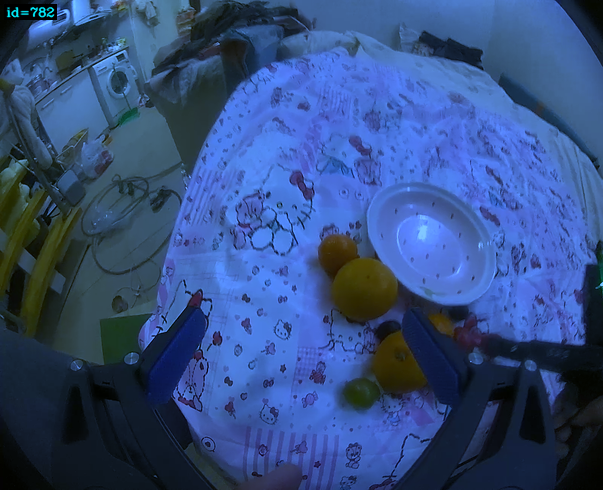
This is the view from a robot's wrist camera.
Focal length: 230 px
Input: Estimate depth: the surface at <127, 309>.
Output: 68.7 centimetres
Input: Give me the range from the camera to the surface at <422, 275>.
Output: 26.0 centimetres
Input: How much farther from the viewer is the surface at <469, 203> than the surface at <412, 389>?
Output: 16.5 centimetres
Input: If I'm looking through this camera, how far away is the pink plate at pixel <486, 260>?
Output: 25.0 centimetres
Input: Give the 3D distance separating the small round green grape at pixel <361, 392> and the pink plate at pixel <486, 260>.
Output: 24.6 centimetres
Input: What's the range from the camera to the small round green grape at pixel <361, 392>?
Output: 16.7 centimetres
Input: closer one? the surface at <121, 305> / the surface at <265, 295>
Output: the surface at <265, 295>
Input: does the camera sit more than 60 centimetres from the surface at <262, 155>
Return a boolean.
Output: false
